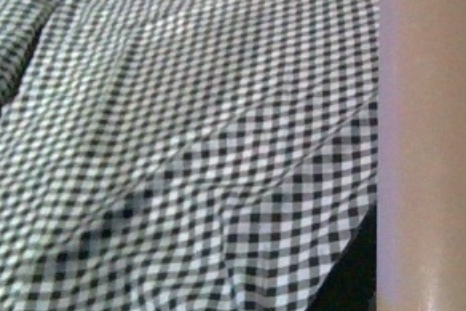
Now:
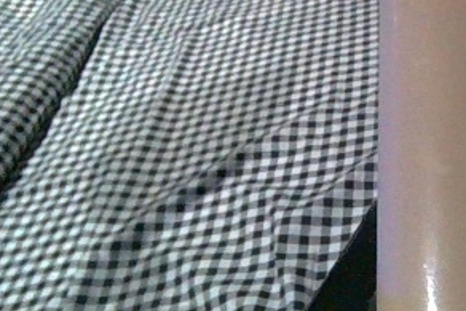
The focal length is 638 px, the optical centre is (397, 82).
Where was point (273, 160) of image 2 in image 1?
[221, 158]
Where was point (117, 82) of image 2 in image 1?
[59, 86]
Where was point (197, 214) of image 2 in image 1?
[145, 218]
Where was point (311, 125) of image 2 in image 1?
[259, 119]
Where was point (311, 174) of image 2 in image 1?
[260, 170]
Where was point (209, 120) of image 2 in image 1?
[155, 120]
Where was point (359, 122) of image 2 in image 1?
[307, 113]
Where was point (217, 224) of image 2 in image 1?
[166, 227]
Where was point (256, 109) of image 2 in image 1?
[202, 106]
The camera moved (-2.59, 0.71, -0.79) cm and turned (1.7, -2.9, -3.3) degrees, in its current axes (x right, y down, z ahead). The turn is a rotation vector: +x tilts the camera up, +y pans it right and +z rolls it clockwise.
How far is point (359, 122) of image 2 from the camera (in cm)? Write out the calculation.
Same point in image 1: (307, 113)
Lens distortion: small
Corrected for the turn = (307, 113) rotated by (-1.7, 2.9, 3.3) degrees = (337, 127)
Disparity in x = 337 - 359 = -22 px
Pixels from centre = 337 - 397 = -60 px
Depth = (focal length × move right - pixels from centre × move ahead) / disparity = (638 × (-2.59) - (-60) × (-0.79)) / (-22) = (-1652.42 - 47.4) / (-22) = -1699.82 / (-22) = 77.3 cm
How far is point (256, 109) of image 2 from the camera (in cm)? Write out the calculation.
Same point in image 1: (202, 106)
Lens distortion: small
Corrected for the turn = (202, 106) rotated by (-1.7, 2.9, 3.3) degrees = (235, 114)
Disparity in x = 235 - 256 = -21 px
Pixels from centre = 235 - 397 = -162 px
Depth = (focal length × move right - pixels from centre × move ahead) / disparity = (638 × (-2.59) - (-162) × (-0.79)) / (-21) = (-1652.42 - 127.98) / (-21) = -1780.4 / (-21) = 84.8 cm
